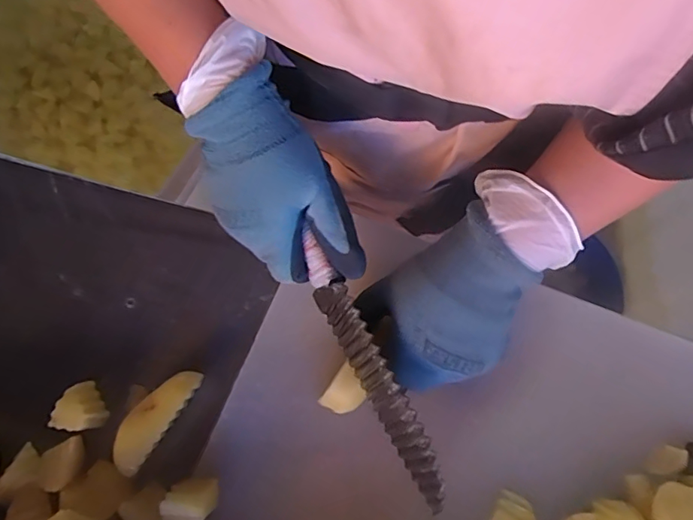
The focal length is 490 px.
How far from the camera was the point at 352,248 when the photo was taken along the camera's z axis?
0.284 m

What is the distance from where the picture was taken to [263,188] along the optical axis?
0.269 m

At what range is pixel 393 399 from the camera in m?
0.284

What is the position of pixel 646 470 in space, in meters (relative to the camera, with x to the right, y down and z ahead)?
(0.203, 0.142, 0.330)

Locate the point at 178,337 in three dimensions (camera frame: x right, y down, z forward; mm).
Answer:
(-125, 58, 363)

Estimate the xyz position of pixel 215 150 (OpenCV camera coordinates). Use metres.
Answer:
(-0.077, -0.064, 0.285)

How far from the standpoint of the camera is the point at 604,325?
370 millimetres

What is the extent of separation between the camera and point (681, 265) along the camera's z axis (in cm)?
64.9

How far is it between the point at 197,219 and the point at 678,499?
1.269ft

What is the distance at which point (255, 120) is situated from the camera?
269mm

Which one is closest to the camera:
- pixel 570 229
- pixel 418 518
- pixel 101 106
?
pixel 570 229

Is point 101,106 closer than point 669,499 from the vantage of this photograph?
No

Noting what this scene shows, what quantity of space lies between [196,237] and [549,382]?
0.290 metres

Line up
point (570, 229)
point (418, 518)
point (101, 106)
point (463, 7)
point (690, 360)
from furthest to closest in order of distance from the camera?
point (101, 106) > point (690, 360) > point (418, 518) > point (570, 229) > point (463, 7)

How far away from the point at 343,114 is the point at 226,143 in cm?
7.8

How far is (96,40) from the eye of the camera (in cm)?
82.3

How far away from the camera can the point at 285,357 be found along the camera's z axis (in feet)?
1.149

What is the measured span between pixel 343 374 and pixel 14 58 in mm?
850

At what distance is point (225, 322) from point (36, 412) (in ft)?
0.468

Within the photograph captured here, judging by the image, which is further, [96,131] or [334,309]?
[96,131]

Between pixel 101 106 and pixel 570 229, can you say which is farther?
pixel 101 106

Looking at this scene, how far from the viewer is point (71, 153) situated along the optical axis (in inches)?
31.25

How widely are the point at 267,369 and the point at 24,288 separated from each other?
0.200 m
